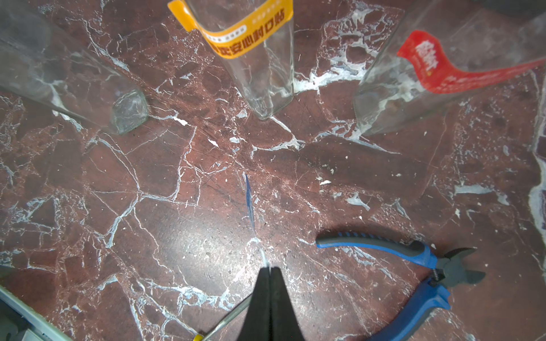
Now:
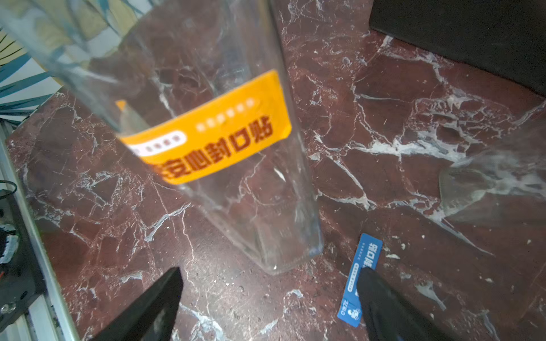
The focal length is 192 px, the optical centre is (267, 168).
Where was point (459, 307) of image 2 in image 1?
[379, 203]
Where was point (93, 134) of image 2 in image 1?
[3, 163]
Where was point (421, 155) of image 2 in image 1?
[335, 83]
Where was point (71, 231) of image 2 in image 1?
[28, 266]
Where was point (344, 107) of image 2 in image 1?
hidden
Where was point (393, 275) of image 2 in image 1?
[328, 198]
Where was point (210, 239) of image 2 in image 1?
[168, 224]
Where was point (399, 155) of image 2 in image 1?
[317, 88]
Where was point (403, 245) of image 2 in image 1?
[332, 170]
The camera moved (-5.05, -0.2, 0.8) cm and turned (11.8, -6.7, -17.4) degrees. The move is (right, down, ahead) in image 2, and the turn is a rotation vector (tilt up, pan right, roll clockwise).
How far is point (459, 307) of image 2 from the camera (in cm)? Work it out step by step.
Same point in image 1: (379, 203)
Lens distortion: small, but non-square pixels can throw off triangulation
Estimated depth: about 17.2 cm
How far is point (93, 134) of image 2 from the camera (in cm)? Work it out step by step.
Same point in image 1: (3, 163)
Lens distortion: small
Without the rotation = (3, 163) rotated by (-11.8, 6.7, 17.4) degrees = (69, 136)
Parallax in x = 69 - 93 = -24 px
Pixels from centre = 69 - 267 = -198 px
Depth = (focal length * move right - pixels from centre * move ahead) / parallax = (192 * (-5.05) - (-198) * 0.8) / (-24) = (-969.6 - (-158.4)) / (-24) = -811.2 / (-24) = 33.8 cm
